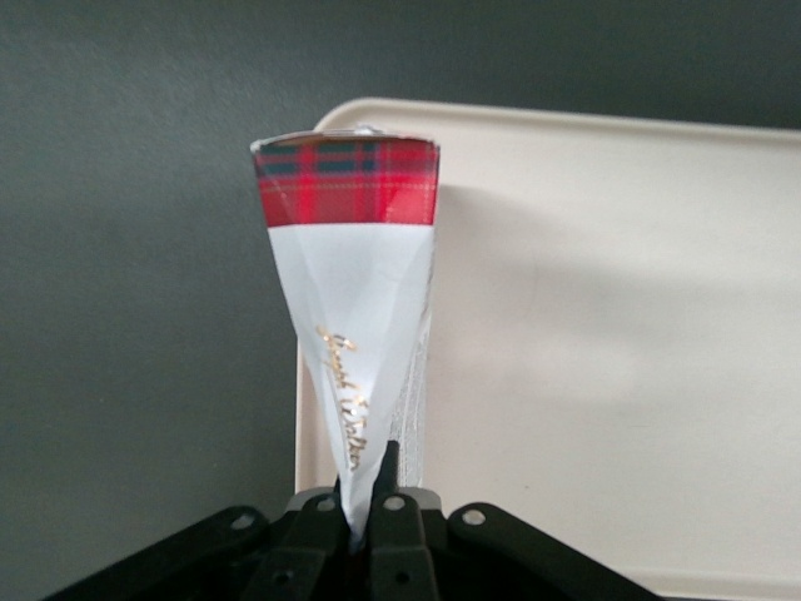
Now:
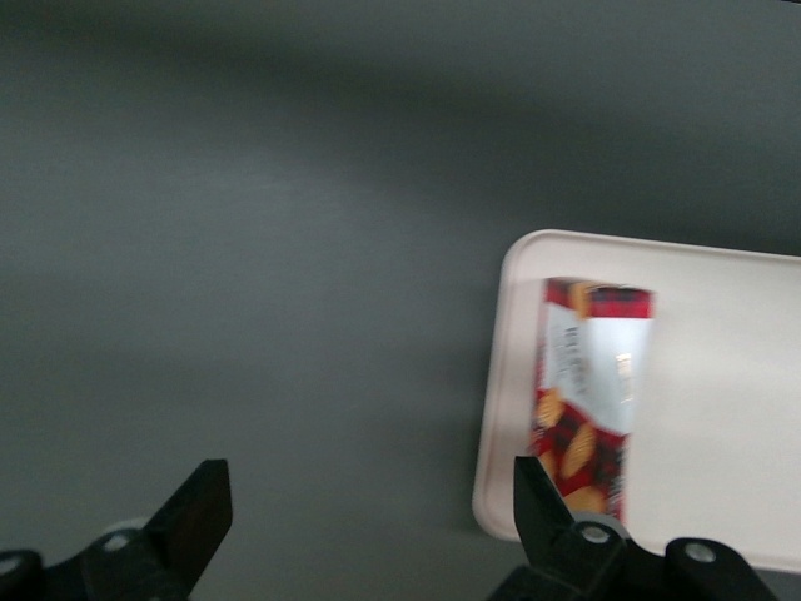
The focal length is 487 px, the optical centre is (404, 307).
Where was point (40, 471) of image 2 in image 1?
out of view
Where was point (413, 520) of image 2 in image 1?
hidden
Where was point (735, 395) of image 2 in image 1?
[685, 357]
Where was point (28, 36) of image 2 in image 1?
out of view
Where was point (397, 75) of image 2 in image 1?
out of view
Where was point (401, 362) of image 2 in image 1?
[165, 328]
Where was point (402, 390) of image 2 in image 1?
[173, 370]
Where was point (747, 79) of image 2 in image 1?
out of view
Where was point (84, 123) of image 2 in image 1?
out of view
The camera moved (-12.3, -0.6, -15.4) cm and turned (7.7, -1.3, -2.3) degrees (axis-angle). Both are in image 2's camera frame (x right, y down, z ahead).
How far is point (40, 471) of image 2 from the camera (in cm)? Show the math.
Same point in image 1: out of view, so can't triangulate
Depth by eye ~ 43.1 cm
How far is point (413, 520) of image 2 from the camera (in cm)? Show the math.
Same point in image 1: hidden, so can't triangulate
Depth by eye ~ 42.8 cm
